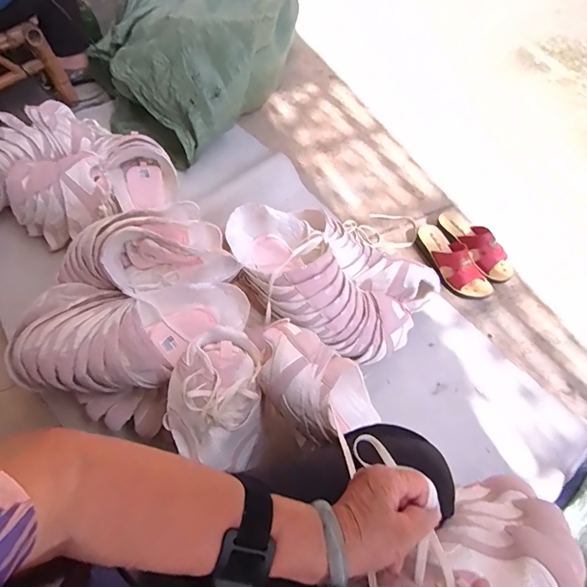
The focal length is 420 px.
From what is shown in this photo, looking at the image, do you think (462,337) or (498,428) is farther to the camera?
(462,337)

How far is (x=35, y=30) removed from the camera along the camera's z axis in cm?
107.5

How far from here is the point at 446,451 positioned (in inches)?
30.36

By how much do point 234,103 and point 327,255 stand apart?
0.59m

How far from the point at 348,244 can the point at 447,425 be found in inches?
16.01

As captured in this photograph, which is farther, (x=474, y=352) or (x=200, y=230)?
(x=474, y=352)

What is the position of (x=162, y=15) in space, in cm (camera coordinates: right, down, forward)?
(-33.7, -71.6, 107.0)

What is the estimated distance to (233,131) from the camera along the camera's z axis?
1.19m

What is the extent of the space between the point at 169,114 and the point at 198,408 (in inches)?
33.52

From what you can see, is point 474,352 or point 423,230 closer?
point 474,352

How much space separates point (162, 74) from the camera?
1069 millimetres

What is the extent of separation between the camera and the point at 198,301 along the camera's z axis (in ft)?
2.42

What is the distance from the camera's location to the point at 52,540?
23.6cm

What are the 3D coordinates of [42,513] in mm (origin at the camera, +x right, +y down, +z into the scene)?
(-136, 119, 226)

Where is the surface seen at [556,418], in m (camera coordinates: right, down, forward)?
(0.529, 0.251, 0.836)

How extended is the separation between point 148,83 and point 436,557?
3.853 feet

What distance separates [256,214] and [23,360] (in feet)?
1.50

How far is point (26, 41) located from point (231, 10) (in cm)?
54.5

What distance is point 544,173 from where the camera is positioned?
1.38 meters

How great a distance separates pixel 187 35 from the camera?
40.22 inches

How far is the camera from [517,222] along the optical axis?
141.7 cm

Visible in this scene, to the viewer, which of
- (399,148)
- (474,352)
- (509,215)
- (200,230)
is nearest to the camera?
(200,230)

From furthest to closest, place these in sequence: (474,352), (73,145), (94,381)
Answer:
(73,145)
(474,352)
(94,381)
